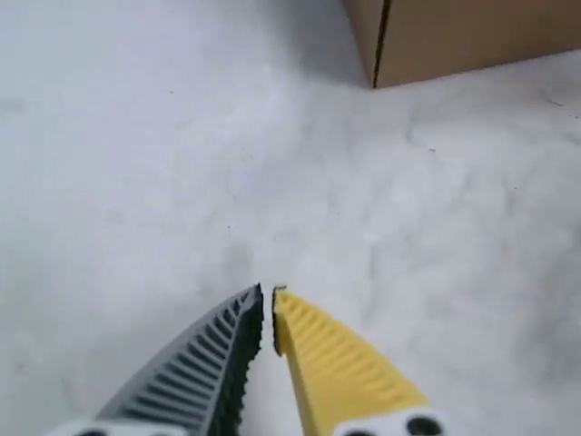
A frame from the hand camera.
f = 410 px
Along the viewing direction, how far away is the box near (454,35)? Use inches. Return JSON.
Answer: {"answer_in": 6.7}
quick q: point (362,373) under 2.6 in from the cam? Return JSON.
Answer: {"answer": false}
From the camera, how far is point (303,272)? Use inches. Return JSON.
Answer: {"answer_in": 6.3}
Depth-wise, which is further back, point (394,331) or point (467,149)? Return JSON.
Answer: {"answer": "point (467,149)"}
